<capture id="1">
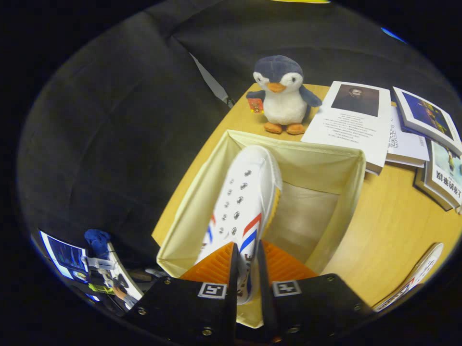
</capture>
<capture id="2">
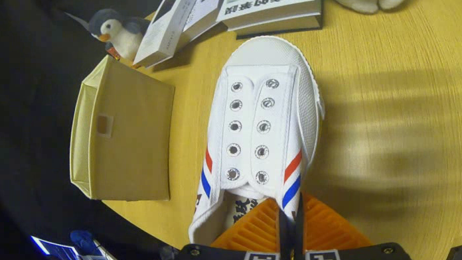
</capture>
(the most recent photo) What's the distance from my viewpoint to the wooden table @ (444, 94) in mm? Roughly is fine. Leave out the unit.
166

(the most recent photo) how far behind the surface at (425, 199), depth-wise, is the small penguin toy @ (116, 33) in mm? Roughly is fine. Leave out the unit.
328

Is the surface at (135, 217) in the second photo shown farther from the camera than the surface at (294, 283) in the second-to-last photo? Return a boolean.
true

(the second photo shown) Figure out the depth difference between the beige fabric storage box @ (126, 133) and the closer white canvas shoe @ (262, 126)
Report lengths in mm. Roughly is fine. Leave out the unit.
234

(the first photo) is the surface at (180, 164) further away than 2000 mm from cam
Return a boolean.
false

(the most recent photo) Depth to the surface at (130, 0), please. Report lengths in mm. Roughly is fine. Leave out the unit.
742

